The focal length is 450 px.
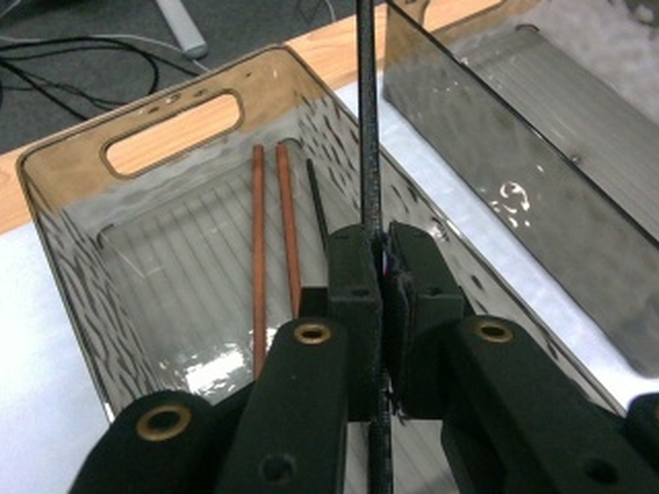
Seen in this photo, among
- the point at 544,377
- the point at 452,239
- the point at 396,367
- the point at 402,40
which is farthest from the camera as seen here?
the point at 402,40

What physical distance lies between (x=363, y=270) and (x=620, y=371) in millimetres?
217

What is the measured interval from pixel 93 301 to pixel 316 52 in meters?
0.287

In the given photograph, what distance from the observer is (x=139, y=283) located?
0.269 metres

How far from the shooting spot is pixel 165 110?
0.243 metres

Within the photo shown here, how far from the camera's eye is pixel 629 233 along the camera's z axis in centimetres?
19.5

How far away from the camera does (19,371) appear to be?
247 millimetres

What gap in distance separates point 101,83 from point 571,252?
1.365m

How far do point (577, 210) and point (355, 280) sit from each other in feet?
0.583

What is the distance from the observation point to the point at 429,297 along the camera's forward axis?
78 millimetres

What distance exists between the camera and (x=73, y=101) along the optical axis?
123.2 cm

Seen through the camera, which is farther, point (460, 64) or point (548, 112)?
point (548, 112)

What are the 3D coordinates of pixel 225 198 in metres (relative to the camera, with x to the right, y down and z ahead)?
(-0.068, -0.032, 0.296)

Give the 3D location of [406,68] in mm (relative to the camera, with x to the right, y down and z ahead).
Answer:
(50, -116, 291)

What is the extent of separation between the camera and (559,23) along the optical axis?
1.138 ft

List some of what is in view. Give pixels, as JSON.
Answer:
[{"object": "thin black chopstick", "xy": [367, 124]}]

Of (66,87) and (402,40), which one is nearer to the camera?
(402,40)

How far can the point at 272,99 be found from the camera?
284 millimetres
